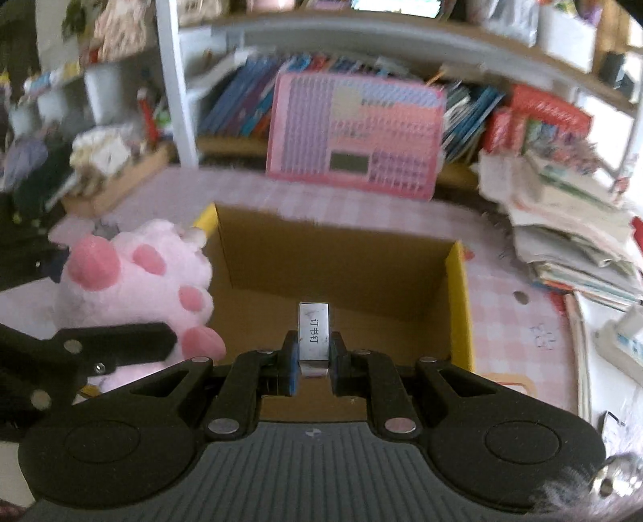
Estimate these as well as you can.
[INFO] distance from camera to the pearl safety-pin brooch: Not found
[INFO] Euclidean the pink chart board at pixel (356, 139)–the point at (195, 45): 17.2 in
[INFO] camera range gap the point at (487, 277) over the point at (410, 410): 12.1 in
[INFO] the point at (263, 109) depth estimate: 22.6 in
